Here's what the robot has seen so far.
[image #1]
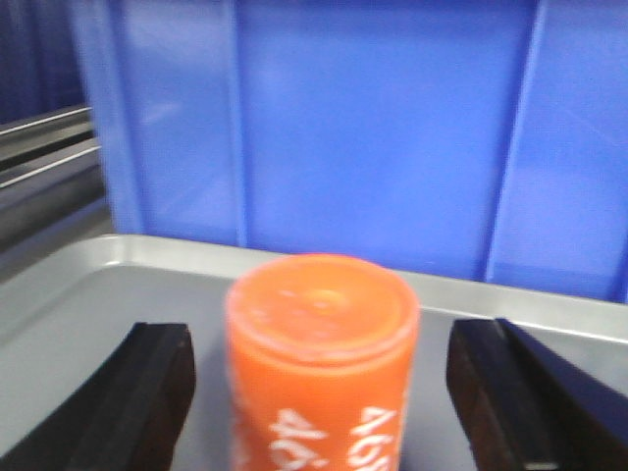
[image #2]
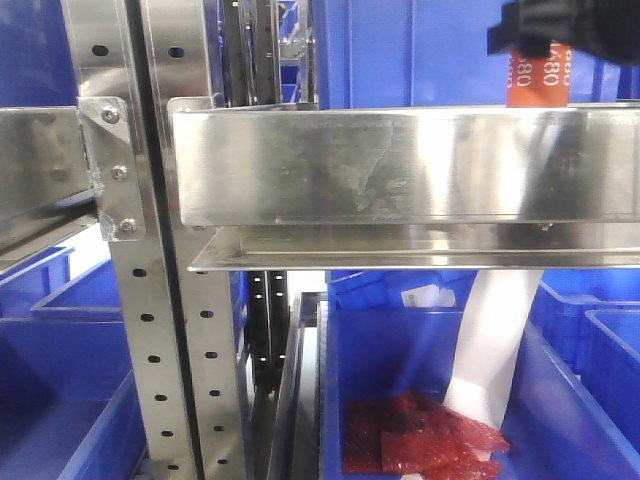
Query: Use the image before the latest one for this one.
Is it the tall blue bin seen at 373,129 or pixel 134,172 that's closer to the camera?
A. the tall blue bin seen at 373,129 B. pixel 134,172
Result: A
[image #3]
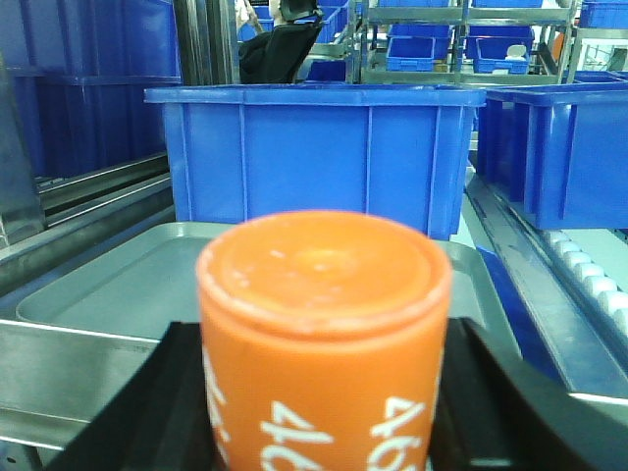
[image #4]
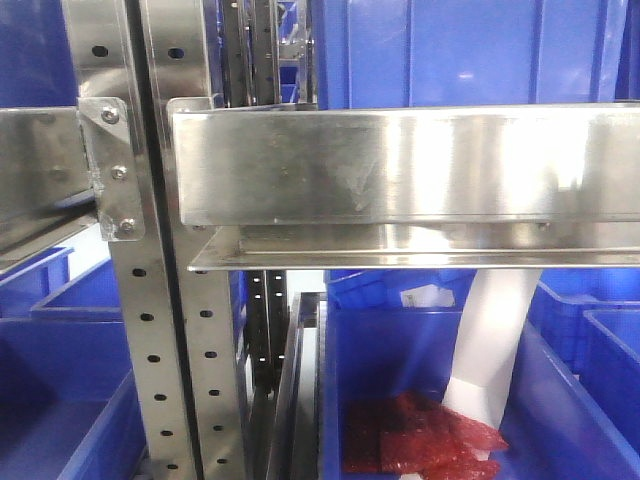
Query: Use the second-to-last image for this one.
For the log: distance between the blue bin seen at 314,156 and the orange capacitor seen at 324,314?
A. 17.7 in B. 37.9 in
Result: A
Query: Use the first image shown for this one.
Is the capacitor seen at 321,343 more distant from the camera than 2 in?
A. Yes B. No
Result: A
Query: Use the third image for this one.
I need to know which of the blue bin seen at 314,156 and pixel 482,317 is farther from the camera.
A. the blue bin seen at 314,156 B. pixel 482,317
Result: A
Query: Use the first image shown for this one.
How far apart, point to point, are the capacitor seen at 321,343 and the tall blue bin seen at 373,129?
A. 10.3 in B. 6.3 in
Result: B
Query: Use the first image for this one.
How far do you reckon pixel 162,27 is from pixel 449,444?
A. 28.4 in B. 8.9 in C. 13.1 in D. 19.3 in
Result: B
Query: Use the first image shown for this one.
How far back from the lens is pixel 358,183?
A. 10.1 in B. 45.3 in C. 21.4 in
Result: A
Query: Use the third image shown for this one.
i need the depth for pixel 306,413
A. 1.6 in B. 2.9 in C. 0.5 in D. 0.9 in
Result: B
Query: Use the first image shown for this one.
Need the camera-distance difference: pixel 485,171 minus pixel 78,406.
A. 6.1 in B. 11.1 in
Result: A
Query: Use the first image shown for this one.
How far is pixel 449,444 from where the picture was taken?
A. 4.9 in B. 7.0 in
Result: B
